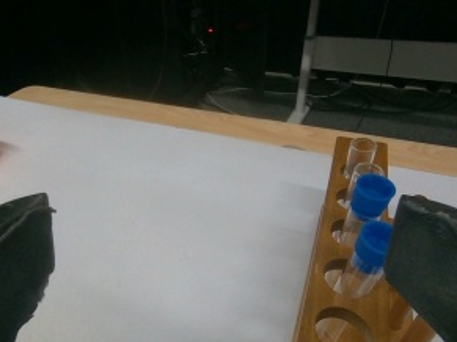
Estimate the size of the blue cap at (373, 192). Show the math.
Actual size: about 2.0 cm
Edge pixels: (366, 216), (379, 176)
Size in pixels = sqrt((379 - 366)^2 + (216 - 176)^2) = 42 px
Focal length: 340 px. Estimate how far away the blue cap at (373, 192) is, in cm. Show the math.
Distance from the camera = focal length * actual size / size in pixels = 340 * 2.0 / 42 = 16.2 cm
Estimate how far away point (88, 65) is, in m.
1.586
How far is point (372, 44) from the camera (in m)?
1.429
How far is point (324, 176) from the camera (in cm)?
36.2
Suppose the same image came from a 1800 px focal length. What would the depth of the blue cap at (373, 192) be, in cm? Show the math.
Distance from the camera = focal length * actual size / size in pixels = 1800 * 2.0 / 42 = 85.7 cm
